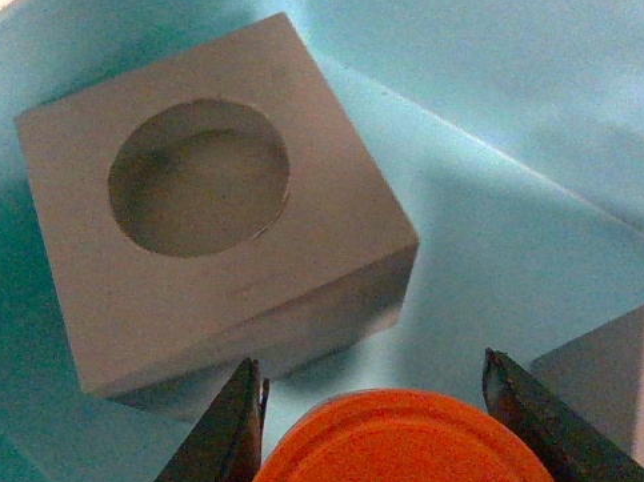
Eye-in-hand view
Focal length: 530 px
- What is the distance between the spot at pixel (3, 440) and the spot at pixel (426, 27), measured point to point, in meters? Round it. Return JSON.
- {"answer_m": 0.21}
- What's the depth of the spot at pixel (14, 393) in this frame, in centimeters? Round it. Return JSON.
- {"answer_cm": 19}
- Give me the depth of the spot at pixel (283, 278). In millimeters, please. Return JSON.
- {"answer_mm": 126}
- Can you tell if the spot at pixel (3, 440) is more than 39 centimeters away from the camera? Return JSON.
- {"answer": false}
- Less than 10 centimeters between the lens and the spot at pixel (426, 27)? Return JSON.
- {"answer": false}
